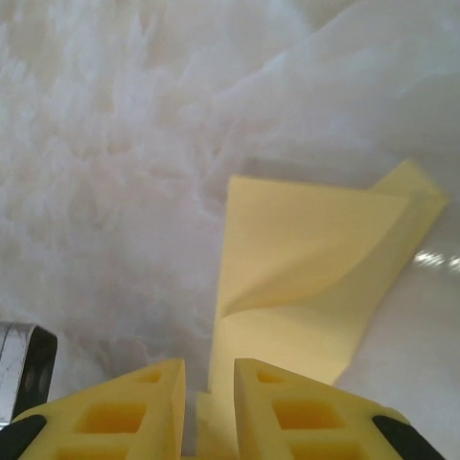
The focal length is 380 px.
### Could you estimate how far the paper at (x=315, y=254) is from the fingertips of the gripper (centimeters)? Roughly is fine.
7

